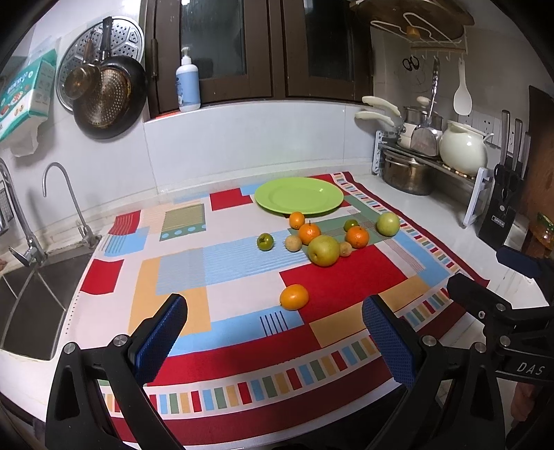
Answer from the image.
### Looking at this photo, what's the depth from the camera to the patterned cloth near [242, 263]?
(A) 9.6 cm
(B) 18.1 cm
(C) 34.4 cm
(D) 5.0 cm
C

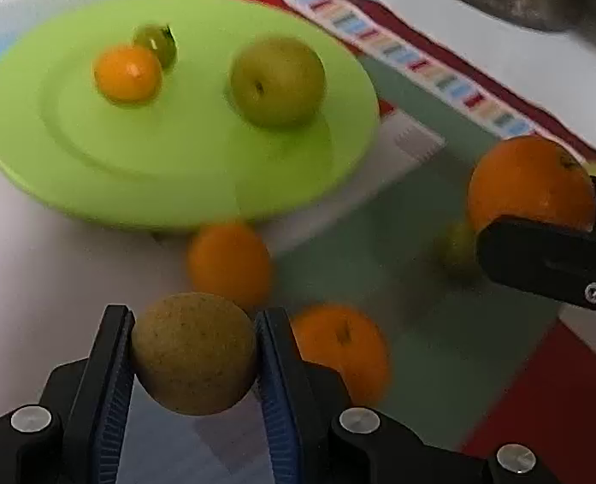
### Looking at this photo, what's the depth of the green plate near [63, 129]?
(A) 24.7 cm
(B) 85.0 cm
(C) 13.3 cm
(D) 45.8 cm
A

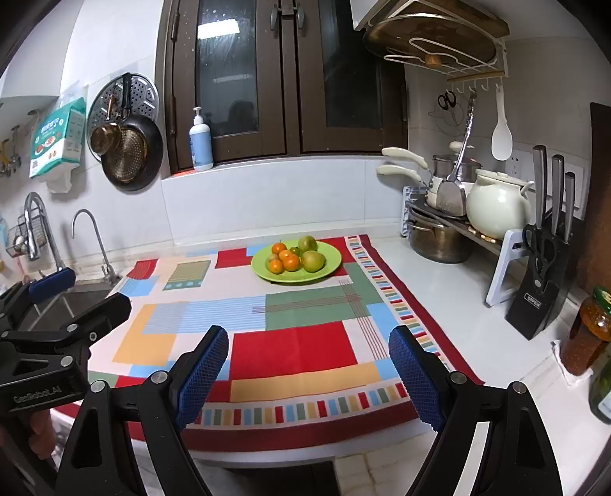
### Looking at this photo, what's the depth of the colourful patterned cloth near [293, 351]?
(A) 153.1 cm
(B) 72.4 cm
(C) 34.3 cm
C

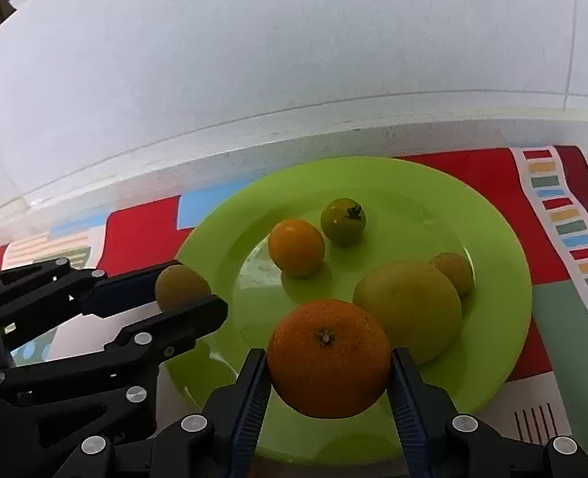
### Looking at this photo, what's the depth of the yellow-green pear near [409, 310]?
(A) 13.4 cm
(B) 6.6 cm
A

